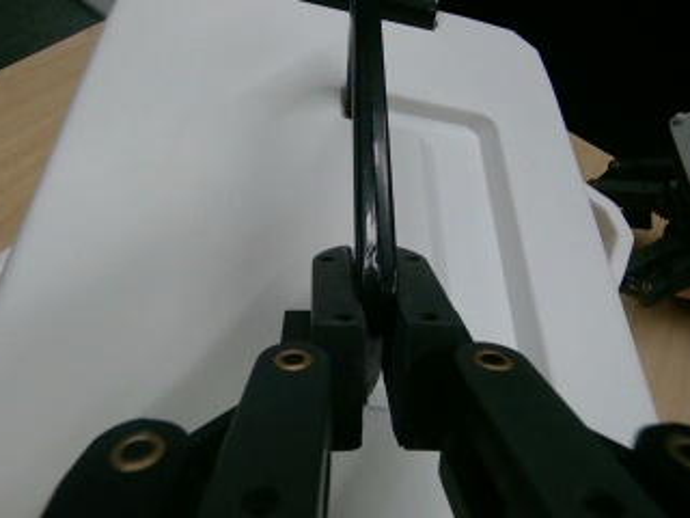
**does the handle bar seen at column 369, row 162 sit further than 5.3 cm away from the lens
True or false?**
true

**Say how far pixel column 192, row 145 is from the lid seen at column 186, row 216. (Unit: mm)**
33 mm

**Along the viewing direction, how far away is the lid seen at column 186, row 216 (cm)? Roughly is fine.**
15 cm

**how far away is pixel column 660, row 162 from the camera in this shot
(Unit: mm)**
335 mm

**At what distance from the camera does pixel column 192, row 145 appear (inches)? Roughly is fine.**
7 in

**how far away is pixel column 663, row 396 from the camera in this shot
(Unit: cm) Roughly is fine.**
33 cm

